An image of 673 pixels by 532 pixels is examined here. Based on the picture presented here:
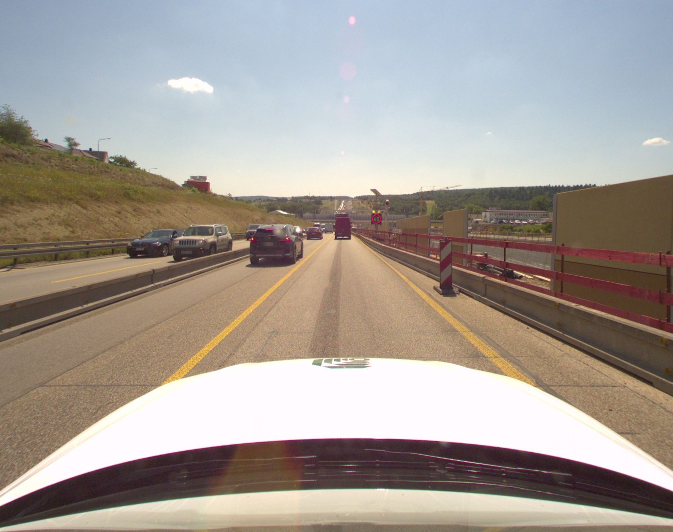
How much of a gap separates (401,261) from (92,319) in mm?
10587

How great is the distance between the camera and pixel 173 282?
387 inches

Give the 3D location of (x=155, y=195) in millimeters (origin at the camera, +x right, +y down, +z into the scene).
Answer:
(-23234, -8883, 44257)

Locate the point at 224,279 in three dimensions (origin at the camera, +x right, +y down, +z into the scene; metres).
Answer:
(-3.31, 0.36, 10.49)

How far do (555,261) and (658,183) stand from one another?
5.03 m

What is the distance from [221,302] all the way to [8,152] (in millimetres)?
46533

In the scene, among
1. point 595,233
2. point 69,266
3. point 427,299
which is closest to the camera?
point 427,299

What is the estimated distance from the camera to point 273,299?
748 cm

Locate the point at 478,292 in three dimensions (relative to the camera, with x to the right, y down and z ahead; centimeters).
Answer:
(293, 51, 741)

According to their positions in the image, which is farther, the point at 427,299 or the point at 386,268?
the point at 386,268

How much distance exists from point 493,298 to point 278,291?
15.3ft

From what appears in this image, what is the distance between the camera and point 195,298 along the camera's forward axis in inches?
311

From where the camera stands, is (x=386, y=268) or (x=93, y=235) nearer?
(x=386, y=268)

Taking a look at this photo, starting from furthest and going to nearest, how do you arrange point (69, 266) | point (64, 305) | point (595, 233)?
point (69, 266), point (595, 233), point (64, 305)

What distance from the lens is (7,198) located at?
2121cm

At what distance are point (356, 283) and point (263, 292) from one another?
2.56 meters

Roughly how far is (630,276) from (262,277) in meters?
10.5

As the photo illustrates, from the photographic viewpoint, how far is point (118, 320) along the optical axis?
6.02 m

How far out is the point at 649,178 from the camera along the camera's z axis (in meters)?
9.15

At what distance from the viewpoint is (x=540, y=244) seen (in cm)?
711

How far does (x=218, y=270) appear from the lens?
1259 cm

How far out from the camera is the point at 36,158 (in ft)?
135
